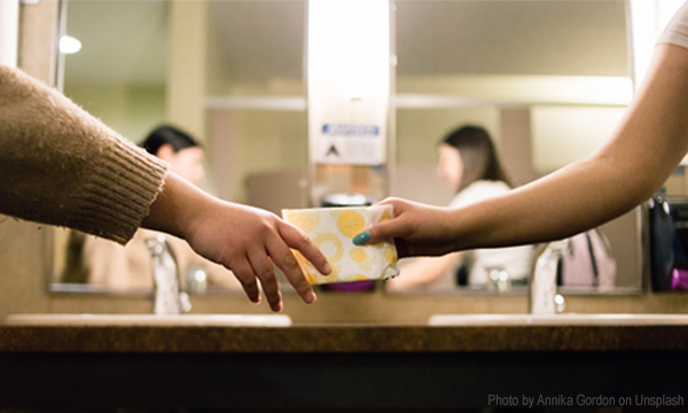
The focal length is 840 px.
Next: overall length of the sink basin located at column 151, row 319. (in metres) Number only.

0.43

how wide is the chrome faucet located at column 166, row 279, more than 0.06 metres?

no

How much distance lies between the sink basin located at column 151, row 319 and the chrome faucet located at column 166, row 279, point to point (metres)? Number only.

0.16

From the camera, how far is the sink basin located at column 151, row 319 (metres)? Number only.

1.21

